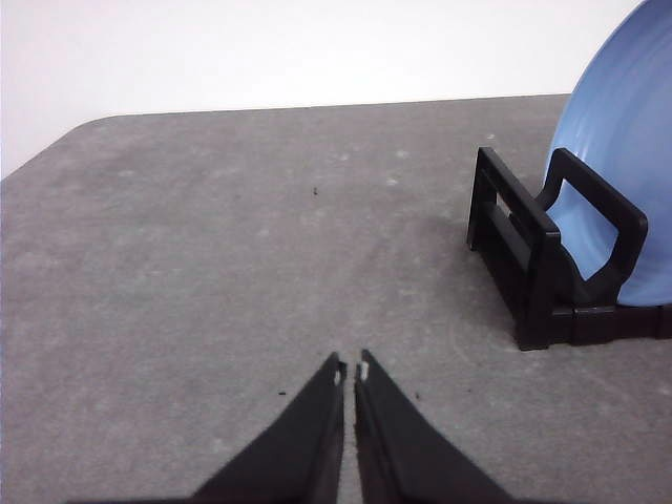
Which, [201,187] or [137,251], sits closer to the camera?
[137,251]

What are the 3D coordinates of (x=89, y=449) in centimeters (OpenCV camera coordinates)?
(-12.8, 9.8, 23.7)

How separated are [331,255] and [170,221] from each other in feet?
0.53

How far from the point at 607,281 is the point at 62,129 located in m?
0.75

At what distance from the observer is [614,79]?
34.3 cm

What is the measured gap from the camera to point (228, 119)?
2.200 feet

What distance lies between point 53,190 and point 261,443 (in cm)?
51.7

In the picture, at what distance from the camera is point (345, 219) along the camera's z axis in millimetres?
418

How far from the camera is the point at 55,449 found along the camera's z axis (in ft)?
0.78

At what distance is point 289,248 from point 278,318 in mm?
85

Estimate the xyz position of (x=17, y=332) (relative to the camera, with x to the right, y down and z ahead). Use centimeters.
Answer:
(-21.7, 5.3, 31.2)

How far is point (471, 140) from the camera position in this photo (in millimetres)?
562

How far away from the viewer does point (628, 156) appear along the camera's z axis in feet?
1.08

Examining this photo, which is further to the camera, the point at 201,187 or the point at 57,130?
the point at 57,130

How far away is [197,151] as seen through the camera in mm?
571

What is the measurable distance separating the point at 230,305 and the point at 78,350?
0.309 feet

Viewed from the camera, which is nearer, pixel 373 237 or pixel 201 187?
pixel 373 237

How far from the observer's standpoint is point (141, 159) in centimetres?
55.9

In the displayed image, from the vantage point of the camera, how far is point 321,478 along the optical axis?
0.251ft

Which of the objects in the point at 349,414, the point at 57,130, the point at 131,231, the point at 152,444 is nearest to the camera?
the point at 349,414

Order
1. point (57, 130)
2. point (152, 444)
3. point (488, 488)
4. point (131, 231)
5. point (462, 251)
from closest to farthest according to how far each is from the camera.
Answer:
point (488, 488) → point (152, 444) → point (462, 251) → point (131, 231) → point (57, 130)

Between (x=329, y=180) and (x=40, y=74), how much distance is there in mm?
485

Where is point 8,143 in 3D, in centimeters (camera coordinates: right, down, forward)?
(-49.8, -15.8, 70.0)
